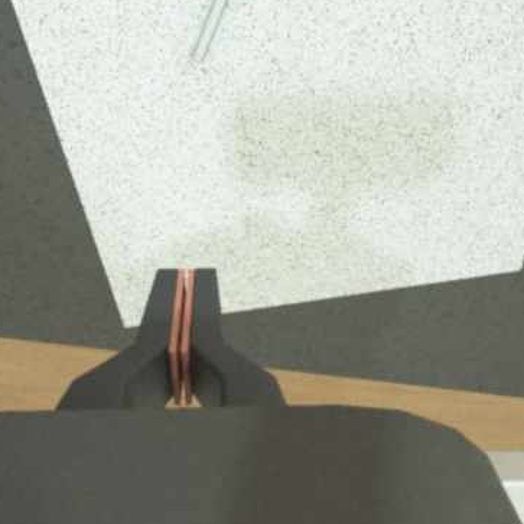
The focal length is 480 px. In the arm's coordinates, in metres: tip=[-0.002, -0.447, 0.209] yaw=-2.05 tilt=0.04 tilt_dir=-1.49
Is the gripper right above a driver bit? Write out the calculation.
Driver bit: at (217, 6)
Going straight down, the gripper lands at: (195, 88)
Offset right in the image ≈ 0.014 m
Offset up in the image ≈ 0.049 m
Image right, in the arm's axes = (cos(yaw), sin(yaw)) = (cos(-2.05), sin(-2.05)) = (-0.461, -0.887)
Image up, in the arm's axes = (-sin(yaw), cos(yaw)) = (0.887, -0.461)
Move = offset right * image right + offset up * image up = 0.014 * (-0.461, -0.887) + 0.049 * (0.887, -0.461) = (0.037, -0.035) m
Goal = tip + move = (-0.002, -0.447) + (0.037, -0.035) = (0.035, -0.482) m
Distance to move = sqrt(0.037^2 + (-0.035)^2) = 0.051 m
Lined up (within 0.02 m)? 0.051 >= 0.02, so no
